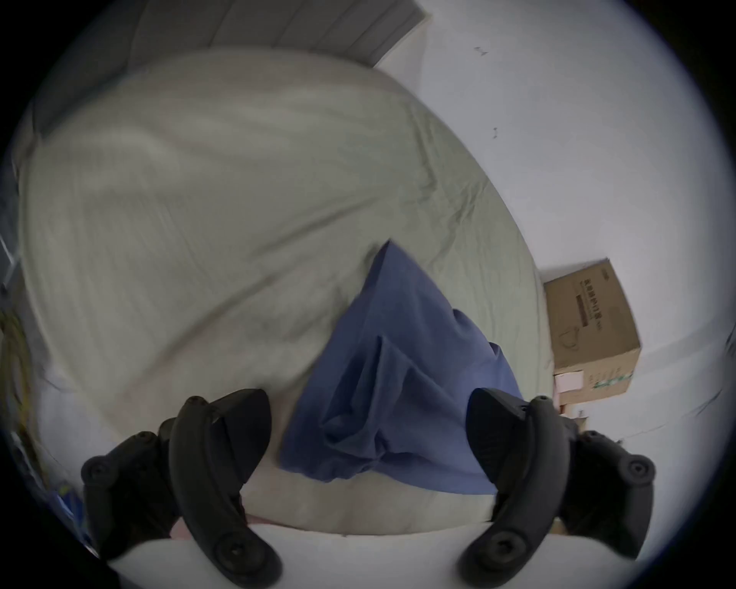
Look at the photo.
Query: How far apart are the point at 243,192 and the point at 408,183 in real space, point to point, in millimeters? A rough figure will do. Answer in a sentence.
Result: The point at 408,183 lies at a distance from the point at 243,192 of about 221 millimetres.
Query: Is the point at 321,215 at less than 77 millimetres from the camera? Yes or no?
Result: No.
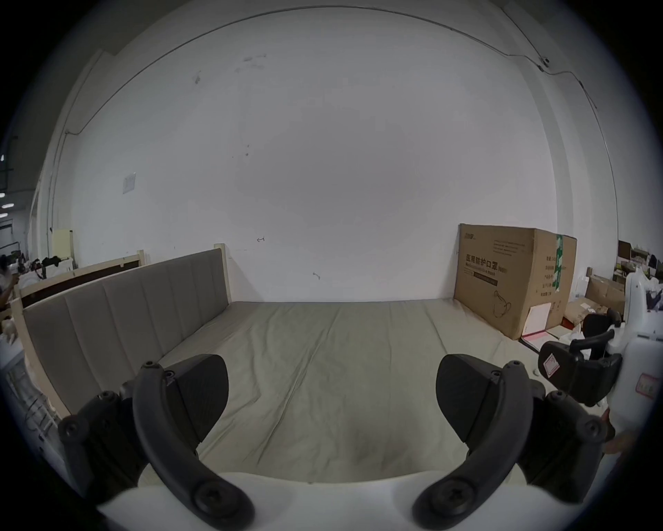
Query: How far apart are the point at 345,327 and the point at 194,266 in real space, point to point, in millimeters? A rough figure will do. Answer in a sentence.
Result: The point at 194,266 lies at a distance from the point at 345,327 of about 778 millimetres.
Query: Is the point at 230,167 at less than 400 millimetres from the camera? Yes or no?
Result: No.
